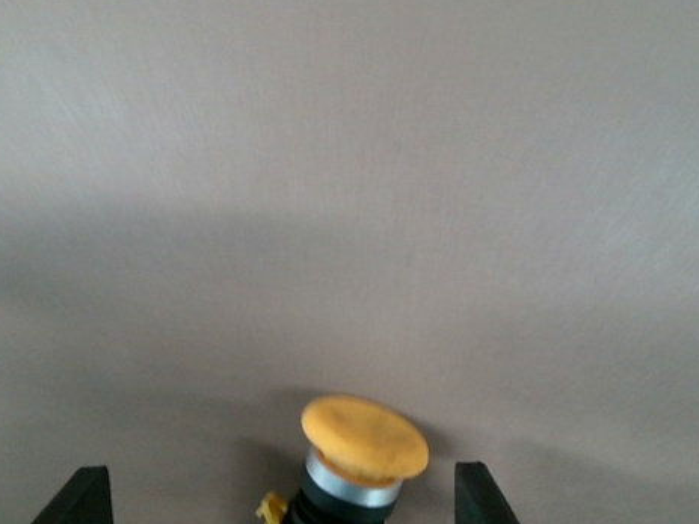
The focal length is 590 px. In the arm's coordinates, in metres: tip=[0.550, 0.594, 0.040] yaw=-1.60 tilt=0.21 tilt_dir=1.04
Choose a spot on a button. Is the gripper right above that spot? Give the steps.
Button: at (349, 493)
Spot straight below the gripper: (305, 438)
Error right in the picture: about 0.018 m
Error up in the picture: about -0.007 m
Picture right, in the arm's axes = (cos(yaw), sin(yaw)) = (cos(-1.60), sin(-1.60)) = (-0.029, -1.000)
Picture up, in the arm's axes = (-sin(yaw), cos(yaw)) = (1.000, -0.029)
Move = error right * picture right + error up * picture up = 0.018 * (-0.029, -1.000) + (-0.007) * (1.000, -0.029) = (-0.008, -0.018) m
New position = tip + move = (0.550, 0.594) + (-0.008, -0.018) = (0.542, 0.576) m
Length of the move = sqrt((-0.008)^2 + (-0.018)^2) = 0.01970 m
Lined up (within 0.02 m)? 0.01970 < 0.02, so yes
